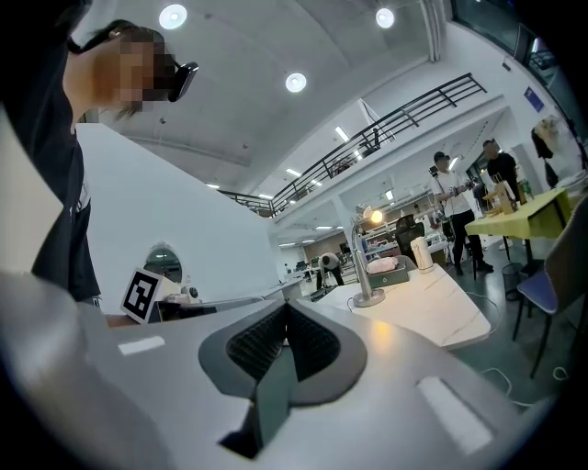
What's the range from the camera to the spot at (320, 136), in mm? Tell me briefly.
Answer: The spot at (320, 136) appears at a camera distance of 4867 mm.
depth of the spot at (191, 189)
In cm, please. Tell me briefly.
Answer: Along the camera's viewing axis, the spot at (191, 189) is 179.2 cm out.
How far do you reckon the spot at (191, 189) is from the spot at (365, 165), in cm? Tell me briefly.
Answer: Measured point to point, the spot at (191, 189) and the spot at (365, 165) are 343.5 cm apart.
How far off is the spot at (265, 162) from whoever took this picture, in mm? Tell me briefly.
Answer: The spot at (265, 162) lies at roughly 5327 mm from the camera.
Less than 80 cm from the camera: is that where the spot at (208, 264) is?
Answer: nope
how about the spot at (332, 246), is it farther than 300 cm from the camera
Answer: yep
